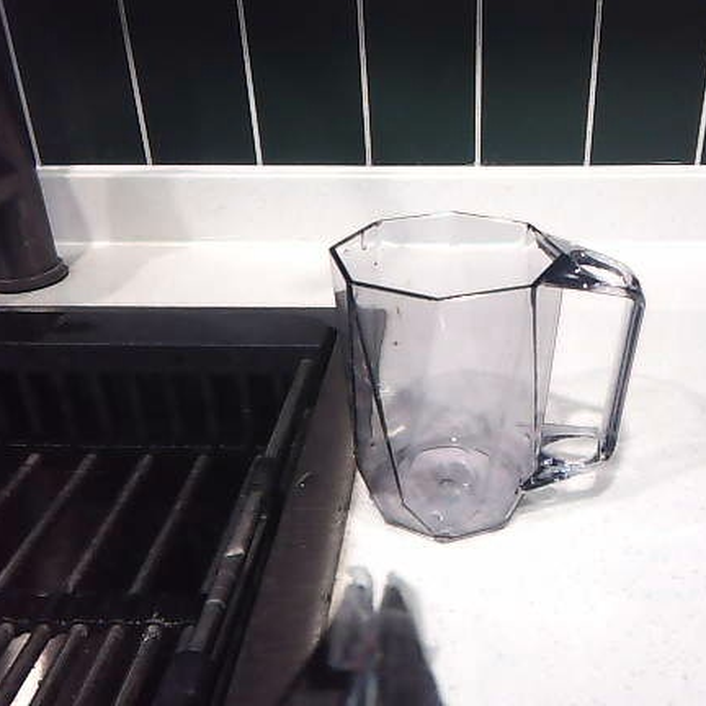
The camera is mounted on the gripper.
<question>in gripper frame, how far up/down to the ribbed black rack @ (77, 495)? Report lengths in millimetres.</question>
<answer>down by 202</answer>
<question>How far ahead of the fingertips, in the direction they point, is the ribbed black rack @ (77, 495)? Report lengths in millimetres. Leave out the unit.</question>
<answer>214</answer>
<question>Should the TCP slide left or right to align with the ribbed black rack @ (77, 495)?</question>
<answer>left</answer>
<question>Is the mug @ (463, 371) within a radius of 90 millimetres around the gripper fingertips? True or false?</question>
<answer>False.</answer>
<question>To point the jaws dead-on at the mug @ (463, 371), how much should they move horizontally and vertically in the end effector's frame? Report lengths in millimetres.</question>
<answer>right by 12 / down by 69</answer>
